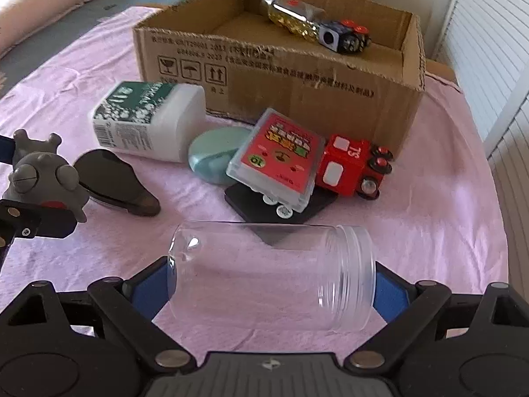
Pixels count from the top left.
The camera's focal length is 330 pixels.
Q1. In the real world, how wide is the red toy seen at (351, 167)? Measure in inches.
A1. about 1.8 inches

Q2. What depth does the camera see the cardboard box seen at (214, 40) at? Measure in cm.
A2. about 23.4 centimetres

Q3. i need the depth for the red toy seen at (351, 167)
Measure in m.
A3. about 0.216 metres

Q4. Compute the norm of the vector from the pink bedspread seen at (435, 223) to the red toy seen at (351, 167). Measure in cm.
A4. about 8.4 centimetres

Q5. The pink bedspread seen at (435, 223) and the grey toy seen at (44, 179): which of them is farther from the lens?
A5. the pink bedspread

